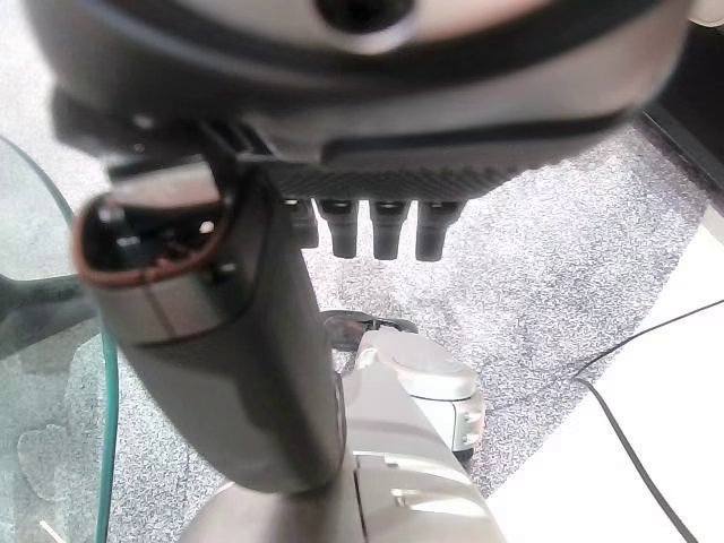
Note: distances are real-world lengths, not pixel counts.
Give an estimate of the distance between the point at (279, 276) and the point at (606, 302). No need to be exact. 66 cm
depth of the point at (683, 370)
No need to be exact. 57 cm
Which is the more faraway one, the point at (49, 513) or the point at (279, 276)? the point at (49, 513)
Let me check the distance from the point at (566, 209) to the point at (45, 29). No need to be exact. 66 cm
